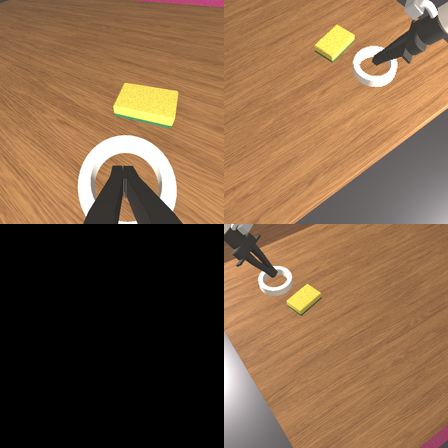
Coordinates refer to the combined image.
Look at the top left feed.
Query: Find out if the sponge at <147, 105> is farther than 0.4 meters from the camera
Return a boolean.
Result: False
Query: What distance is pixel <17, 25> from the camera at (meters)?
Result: Roughly 0.571 meters
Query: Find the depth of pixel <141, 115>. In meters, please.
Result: Roughly 0.213 meters
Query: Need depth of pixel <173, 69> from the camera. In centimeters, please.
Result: Roughly 29.9 centimeters
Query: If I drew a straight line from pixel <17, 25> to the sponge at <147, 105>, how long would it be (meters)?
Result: Roughly 0.648 meters
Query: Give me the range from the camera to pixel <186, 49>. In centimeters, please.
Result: Roughly 34.1 centimeters
